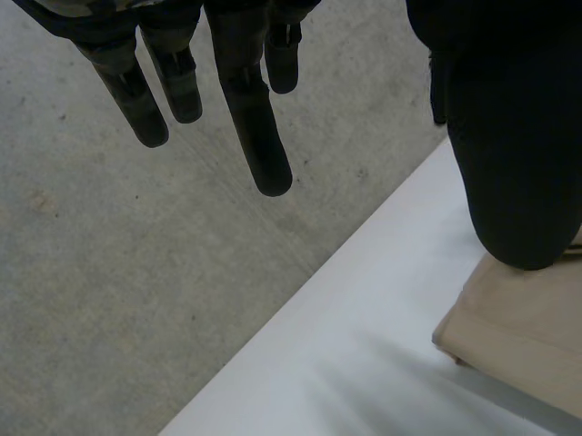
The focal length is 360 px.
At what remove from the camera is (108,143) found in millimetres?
591

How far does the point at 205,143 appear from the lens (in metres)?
0.636

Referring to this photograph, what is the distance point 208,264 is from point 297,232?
174mm

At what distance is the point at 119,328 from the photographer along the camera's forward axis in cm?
58.5

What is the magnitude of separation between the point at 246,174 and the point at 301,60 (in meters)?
0.253

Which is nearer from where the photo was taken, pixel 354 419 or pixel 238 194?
pixel 354 419

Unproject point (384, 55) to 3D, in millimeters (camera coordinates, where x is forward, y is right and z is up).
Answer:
(746, 194, 348)

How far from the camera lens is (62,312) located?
56.3 cm

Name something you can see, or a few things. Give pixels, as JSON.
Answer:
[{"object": "trousers", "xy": [523, 337]}]

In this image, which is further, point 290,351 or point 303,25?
point 303,25

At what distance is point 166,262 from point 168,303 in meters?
0.071

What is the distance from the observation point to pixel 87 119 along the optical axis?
58.3cm

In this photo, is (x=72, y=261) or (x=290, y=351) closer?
(x=290, y=351)

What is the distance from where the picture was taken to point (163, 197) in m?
0.612

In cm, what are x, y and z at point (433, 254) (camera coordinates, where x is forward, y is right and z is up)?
(41.6, 16.5, -3.9)

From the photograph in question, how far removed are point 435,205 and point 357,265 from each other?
146mm

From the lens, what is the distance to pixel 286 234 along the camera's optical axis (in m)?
0.672

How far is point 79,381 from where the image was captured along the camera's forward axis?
566 millimetres
